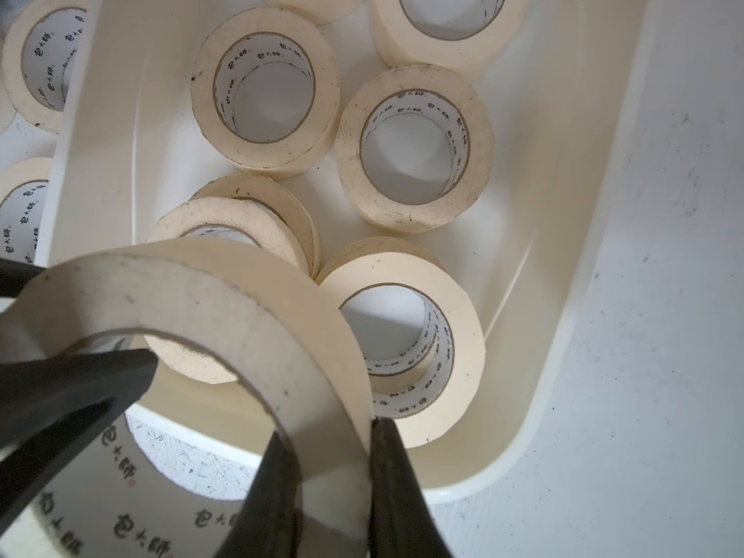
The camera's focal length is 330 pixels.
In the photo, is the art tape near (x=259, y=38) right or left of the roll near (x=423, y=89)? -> left
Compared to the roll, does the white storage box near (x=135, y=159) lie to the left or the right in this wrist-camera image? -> left
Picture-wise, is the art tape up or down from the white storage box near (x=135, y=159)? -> up
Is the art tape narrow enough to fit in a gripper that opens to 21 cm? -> yes
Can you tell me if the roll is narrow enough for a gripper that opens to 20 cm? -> yes
